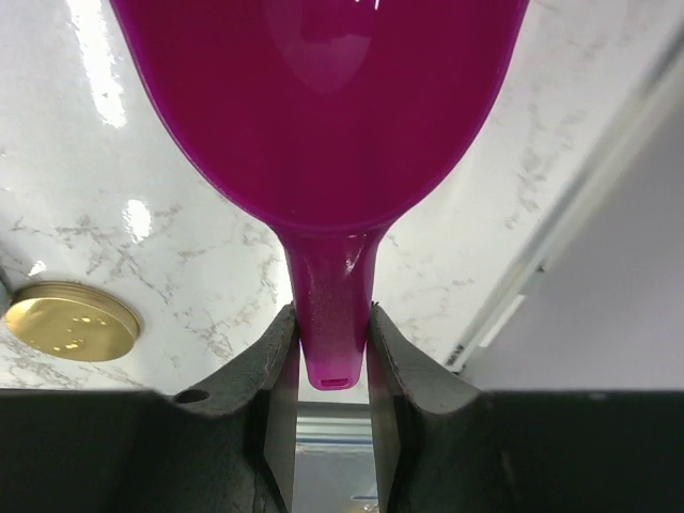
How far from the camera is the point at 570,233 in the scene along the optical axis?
260 mm

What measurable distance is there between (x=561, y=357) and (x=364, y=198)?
293 mm

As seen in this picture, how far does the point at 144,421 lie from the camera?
3.4cm

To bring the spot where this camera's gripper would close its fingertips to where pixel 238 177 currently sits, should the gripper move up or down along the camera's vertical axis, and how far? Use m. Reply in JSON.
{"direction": "up", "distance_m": 0.037}

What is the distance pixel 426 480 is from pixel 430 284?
0.235 metres

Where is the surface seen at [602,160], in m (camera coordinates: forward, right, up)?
(0.220, 0.139, 0.051)

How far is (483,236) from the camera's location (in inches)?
10.09

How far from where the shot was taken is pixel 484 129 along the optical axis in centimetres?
20.2

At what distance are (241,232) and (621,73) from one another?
0.205 meters

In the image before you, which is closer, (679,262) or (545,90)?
(545,90)

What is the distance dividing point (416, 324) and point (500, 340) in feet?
0.276

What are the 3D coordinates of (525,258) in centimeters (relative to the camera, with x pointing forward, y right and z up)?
(27.4, 12.2, 0.0)

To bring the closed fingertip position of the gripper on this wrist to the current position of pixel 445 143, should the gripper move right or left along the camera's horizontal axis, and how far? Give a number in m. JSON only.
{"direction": "right", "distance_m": 0.023}

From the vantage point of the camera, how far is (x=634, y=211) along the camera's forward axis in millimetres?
249

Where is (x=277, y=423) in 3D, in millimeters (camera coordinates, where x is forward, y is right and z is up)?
(80, -12, -32)

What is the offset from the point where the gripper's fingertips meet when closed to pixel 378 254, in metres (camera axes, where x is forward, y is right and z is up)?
(0.115, 0.026, 0.022)

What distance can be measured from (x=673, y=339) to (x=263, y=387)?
0.250 meters

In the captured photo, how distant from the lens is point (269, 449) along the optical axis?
72mm

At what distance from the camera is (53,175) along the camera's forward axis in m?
0.212

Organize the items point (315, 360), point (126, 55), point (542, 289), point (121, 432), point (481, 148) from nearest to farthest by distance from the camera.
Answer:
point (121, 432) → point (315, 360) → point (126, 55) → point (481, 148) → point (542, 289)

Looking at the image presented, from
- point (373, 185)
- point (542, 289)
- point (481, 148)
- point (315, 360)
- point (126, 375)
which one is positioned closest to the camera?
point (373, 185)

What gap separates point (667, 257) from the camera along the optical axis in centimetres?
23.4

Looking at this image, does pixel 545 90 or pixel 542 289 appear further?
pixel 542 289

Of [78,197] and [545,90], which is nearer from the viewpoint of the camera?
[545,90]

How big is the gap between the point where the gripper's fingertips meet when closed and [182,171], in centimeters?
12.1

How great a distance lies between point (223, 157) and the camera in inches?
3.24

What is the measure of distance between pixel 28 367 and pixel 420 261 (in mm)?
338
